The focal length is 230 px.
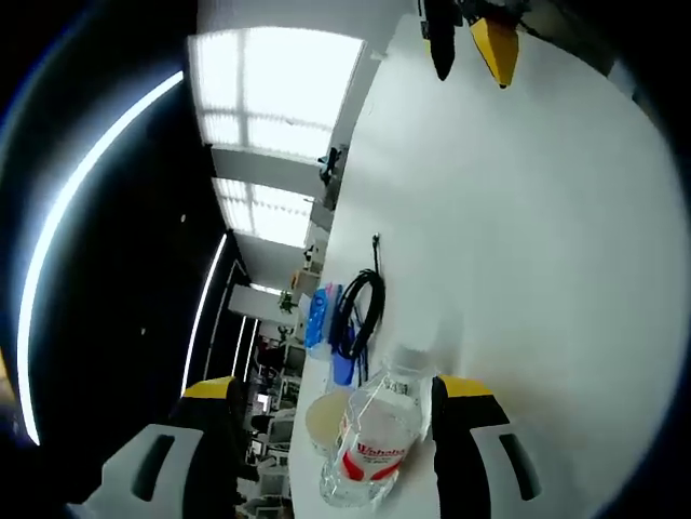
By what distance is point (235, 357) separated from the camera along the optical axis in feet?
17.538

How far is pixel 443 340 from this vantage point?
0.158 m

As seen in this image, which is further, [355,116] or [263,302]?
[263,302]

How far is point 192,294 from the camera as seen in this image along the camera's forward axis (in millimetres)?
3939

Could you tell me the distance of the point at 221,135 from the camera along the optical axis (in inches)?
95.97

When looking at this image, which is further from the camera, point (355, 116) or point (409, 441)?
point (355, 116)

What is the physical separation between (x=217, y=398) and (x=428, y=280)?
0.191m

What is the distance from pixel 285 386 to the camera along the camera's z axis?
318.2 cm

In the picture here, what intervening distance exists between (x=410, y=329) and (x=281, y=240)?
5.421m

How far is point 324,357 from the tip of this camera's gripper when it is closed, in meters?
0.340

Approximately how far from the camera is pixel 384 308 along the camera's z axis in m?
0.288

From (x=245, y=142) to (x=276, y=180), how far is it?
2.775ft

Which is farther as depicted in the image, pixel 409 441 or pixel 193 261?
pixel 193 261

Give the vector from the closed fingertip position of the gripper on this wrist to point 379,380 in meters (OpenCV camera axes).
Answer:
(0.028, 0.024, 0.021)

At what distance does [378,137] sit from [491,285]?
663 mm

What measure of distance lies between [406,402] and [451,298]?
0.279 ft

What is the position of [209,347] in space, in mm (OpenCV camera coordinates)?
(-3356, 1866, 4804)

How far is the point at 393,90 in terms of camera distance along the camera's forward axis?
1.850ft

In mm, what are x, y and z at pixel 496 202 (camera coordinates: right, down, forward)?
(108, -50, 129)

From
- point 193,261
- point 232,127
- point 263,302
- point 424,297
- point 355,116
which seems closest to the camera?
point 424,297

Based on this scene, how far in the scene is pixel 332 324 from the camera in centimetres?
41.9

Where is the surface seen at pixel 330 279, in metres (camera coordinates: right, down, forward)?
(-0.046, 0.023, 0.837)

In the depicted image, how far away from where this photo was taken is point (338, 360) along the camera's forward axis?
14.28 inches

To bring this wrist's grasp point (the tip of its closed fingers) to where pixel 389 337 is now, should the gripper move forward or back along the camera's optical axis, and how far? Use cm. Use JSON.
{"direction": "forward", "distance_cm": 12.8}

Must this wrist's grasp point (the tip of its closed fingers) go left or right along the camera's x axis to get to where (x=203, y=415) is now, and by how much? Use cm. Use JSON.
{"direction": "left", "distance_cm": 5.1}

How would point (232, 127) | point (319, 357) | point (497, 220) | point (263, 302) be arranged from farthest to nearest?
point (263, 302), point (232, 127), point (319, 357), point (497, 220)

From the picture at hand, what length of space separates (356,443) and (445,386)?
0.284 ft
